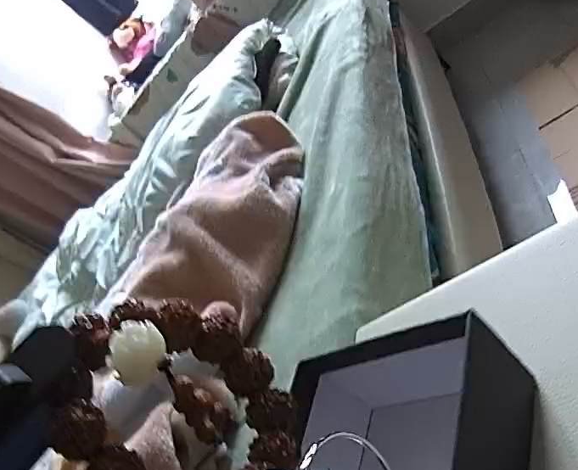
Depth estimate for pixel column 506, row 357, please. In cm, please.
Approximately 19.5 centimetres.
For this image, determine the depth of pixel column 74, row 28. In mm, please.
Looks like 2370 millimetres.
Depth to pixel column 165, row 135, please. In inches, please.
Estimated at 38.6 inches.
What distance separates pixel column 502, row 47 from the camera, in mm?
The depth is 1362 millimetres.
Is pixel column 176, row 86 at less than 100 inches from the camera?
Yep
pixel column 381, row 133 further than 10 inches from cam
Yep
